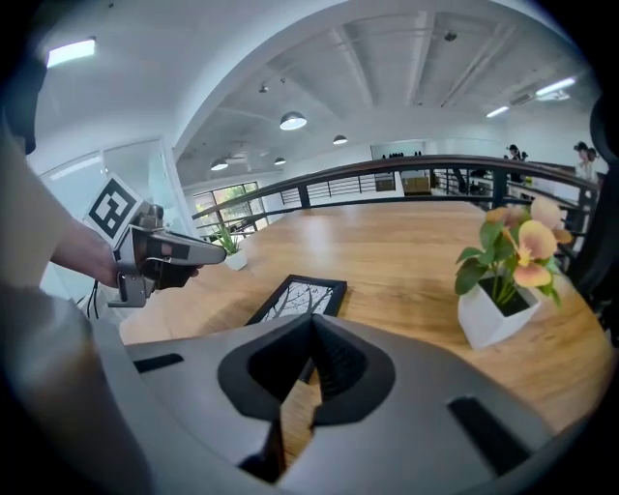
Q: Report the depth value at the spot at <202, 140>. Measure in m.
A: I'd say 2.852 m.
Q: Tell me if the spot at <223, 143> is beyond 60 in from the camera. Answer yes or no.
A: Yes
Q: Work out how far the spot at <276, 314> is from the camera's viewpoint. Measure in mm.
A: Close to 195 mm.
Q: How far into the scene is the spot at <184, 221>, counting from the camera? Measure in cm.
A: That's 178.0 cm.
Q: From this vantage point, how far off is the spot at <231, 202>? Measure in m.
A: Close to 1.418 m.
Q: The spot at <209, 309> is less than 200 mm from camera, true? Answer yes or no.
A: No
